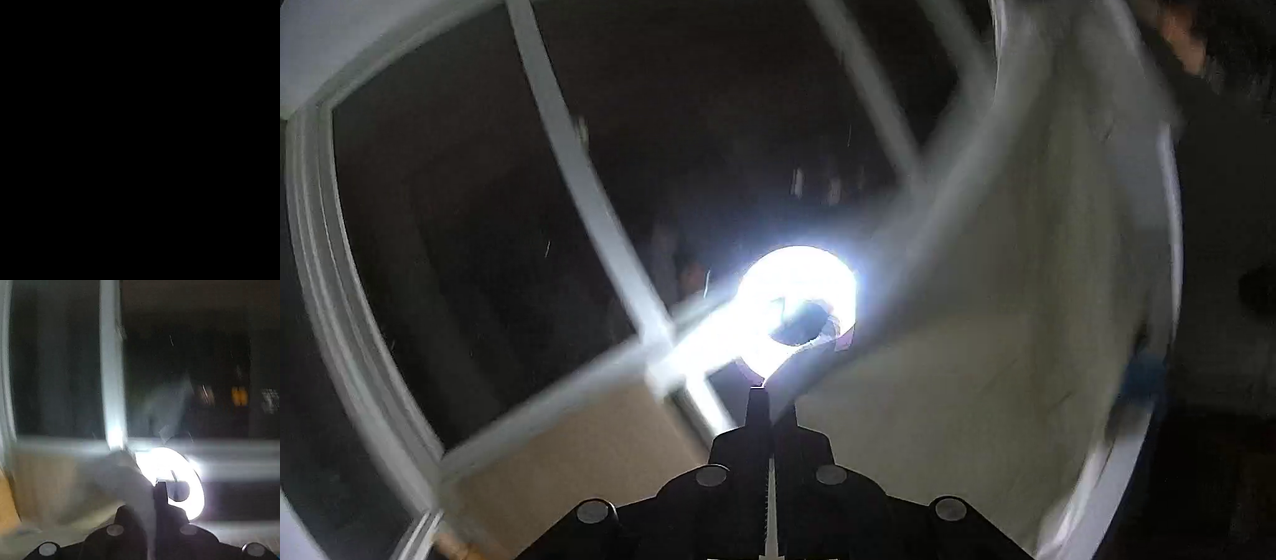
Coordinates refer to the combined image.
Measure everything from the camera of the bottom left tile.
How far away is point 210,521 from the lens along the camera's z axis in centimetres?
98.3

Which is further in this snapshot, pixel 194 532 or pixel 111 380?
pixel 111 380

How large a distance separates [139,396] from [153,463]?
28.9 centimetres

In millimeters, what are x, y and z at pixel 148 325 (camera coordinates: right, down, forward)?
(34, -400, 869)

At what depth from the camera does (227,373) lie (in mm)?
833

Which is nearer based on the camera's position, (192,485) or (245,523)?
(192,485)

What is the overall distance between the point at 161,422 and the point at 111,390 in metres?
0.253

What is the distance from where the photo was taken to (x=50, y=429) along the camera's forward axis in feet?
3.457

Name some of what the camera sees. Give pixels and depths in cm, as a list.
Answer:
- wooden panel [37, 473]: 102.3 cm

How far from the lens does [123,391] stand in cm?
94.1

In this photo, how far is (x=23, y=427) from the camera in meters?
1.099

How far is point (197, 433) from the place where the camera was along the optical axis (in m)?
0.906

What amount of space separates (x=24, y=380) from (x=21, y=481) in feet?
1.786

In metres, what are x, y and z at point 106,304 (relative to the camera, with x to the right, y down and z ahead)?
(-0.152, -0.509, 0.873)

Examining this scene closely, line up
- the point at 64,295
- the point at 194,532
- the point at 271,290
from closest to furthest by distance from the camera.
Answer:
1. the point at 194,532
2. the point at 271,290
3. the point at 64,295

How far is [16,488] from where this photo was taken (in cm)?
107.0

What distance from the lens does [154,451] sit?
2.792 feet

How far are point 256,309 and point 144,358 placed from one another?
529 mm
